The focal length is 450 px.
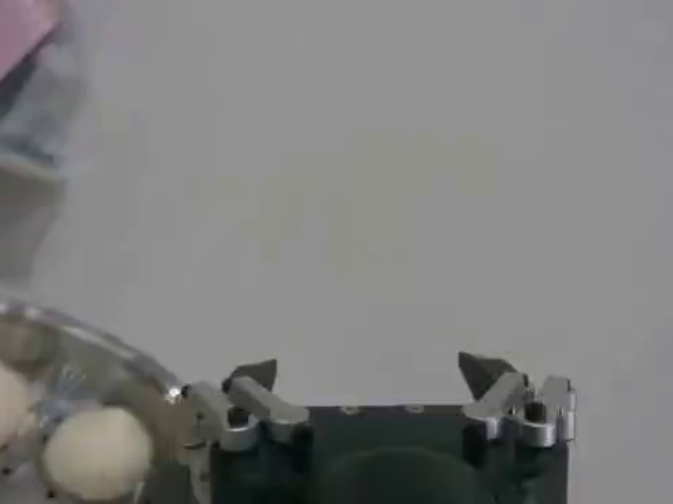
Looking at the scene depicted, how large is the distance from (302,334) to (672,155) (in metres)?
0.458

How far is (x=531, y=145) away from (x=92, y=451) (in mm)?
505

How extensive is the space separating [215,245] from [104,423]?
0.342 meters

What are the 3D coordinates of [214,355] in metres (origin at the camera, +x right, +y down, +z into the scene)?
(-0.168, 0.142, 0.618)

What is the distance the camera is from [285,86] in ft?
2.186

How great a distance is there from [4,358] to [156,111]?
52.7 cm

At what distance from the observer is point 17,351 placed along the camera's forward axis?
1.195ft

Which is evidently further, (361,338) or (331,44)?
(331,44)

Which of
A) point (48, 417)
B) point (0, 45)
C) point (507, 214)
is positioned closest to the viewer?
point (48, 417)

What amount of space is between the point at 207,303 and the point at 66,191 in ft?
1.327

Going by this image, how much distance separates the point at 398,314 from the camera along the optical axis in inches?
20.41

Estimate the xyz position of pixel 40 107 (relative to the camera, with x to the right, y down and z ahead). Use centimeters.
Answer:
(-58.0, -28.3, 88.8)

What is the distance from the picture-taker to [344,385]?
53.0cm

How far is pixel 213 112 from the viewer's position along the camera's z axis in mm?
718

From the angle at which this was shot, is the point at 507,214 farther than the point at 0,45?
No

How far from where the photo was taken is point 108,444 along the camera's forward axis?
0.339m

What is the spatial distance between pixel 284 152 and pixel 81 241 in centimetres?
40.8

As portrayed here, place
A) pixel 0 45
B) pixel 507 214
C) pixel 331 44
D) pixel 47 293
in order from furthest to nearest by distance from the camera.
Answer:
pixel 0 45 → pixel 47 293 → pixel 331 44 → pixel 507 214

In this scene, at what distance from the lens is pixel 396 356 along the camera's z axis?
20.04 inches

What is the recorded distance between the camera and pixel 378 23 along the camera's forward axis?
0.607m

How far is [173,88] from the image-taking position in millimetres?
768

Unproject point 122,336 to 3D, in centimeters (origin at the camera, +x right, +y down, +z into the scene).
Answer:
(-32.9, 13.0, 69.3)
